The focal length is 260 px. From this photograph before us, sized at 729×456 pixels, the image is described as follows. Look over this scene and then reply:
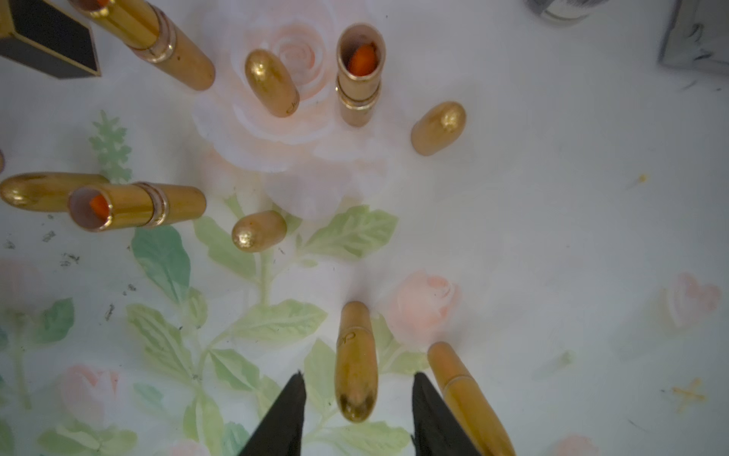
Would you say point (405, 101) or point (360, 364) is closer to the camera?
point (360, 364)

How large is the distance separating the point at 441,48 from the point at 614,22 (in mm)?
94

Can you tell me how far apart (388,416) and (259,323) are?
0.107 meters

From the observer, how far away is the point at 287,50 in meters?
0.138

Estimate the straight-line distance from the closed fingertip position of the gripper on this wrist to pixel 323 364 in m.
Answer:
0.082

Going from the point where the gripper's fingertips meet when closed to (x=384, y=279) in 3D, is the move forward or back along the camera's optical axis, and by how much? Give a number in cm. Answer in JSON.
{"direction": "forward", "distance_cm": 6.5}

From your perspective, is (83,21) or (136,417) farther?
(136,417)

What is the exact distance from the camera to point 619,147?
0.150 metres

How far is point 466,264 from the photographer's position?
16.0 centimetres

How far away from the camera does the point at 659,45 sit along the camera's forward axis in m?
0.141

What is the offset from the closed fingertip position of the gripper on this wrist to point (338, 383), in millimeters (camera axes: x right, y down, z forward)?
(-9, 4, 8)

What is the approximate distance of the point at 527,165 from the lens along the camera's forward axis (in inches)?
5.92

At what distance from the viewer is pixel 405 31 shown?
0.451 feet

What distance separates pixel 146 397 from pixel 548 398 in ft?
0.901

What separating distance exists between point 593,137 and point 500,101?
0.059 metres

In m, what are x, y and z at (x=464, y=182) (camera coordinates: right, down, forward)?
(0.064, -0.031, 0.151)

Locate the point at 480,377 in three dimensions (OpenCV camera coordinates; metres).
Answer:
(0.083, 0.088, 0.173)

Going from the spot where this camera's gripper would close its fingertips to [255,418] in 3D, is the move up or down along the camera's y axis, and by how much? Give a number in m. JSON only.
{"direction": "down", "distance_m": 0.064}

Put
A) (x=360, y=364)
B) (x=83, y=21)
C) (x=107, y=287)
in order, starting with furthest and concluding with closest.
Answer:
(x=107, y=287), (x=83, y=21), (x=360, y=364)

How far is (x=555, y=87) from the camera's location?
14.4 cm

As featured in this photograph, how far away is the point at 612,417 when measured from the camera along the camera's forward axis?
0.594ft

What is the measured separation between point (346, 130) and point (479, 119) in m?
0.076

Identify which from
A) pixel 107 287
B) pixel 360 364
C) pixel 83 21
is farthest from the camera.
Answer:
pixel 107 287

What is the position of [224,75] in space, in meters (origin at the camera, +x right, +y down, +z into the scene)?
(-0.073, -0.083, 0.139)

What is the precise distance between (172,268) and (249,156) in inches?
3.14

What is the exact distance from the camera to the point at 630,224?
158 millimetres

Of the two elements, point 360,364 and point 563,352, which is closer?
point 360,364
